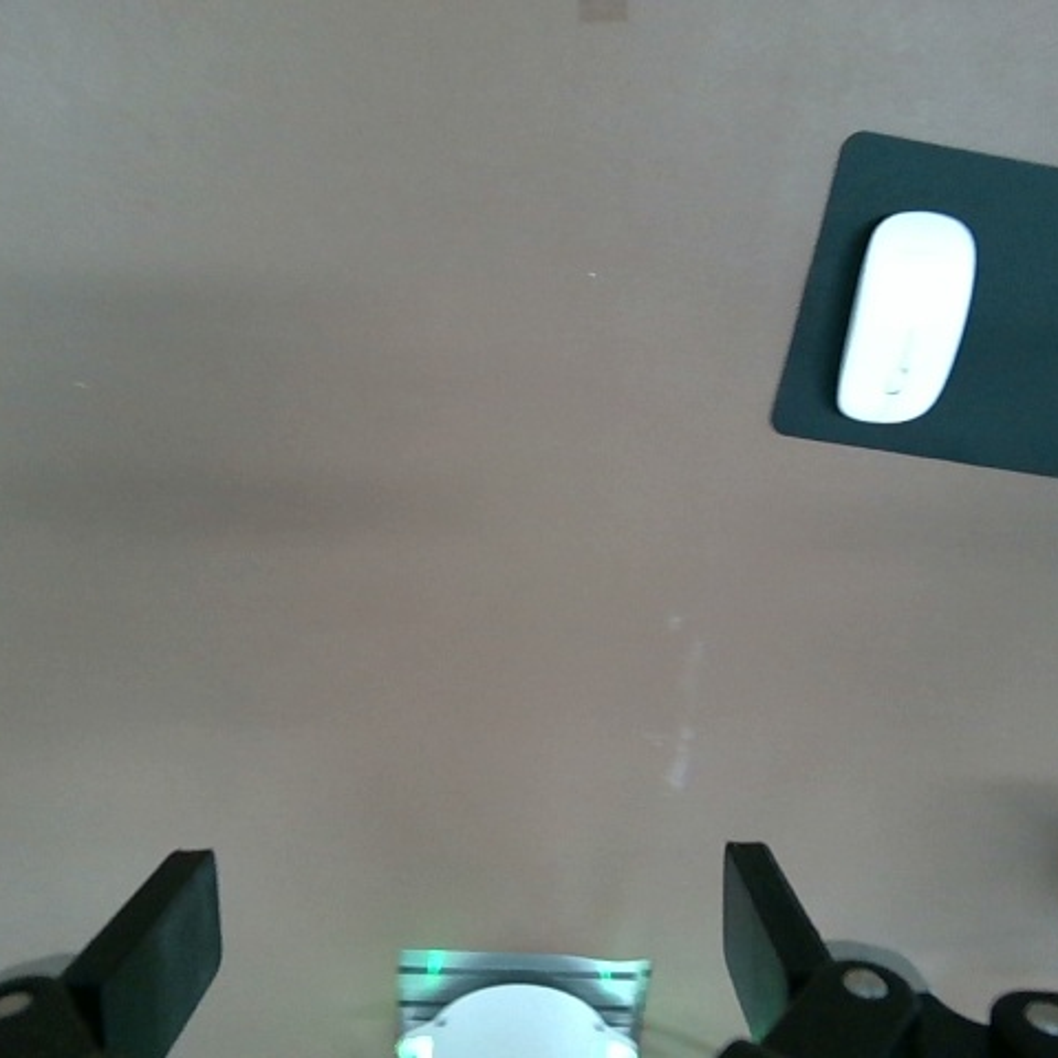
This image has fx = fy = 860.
width of the white mouse at (x=922, y=254) (centimetres)?
=> I'd put it at 6.1 centimetres.
Along its longest axis, how long is the white mouse at (x=922, y=254) (centimetres)?
=> Around 11.0 centimetres long.
